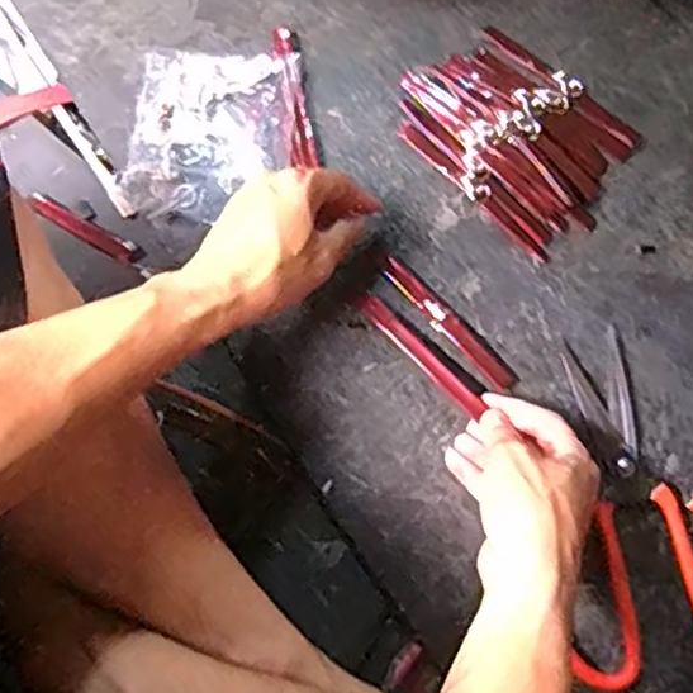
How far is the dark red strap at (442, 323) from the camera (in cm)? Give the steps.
Endpoints: (383, 260), (513, 387)
True size ≈ 12.8 cm
Apparent size = √((513 − 383)² + (387 − 260)²) = 182 px
Focal length ≈ 800 px
Distance = focal length × true size / apparent size = 800 × 12.8 / 182 = 56.3 cm
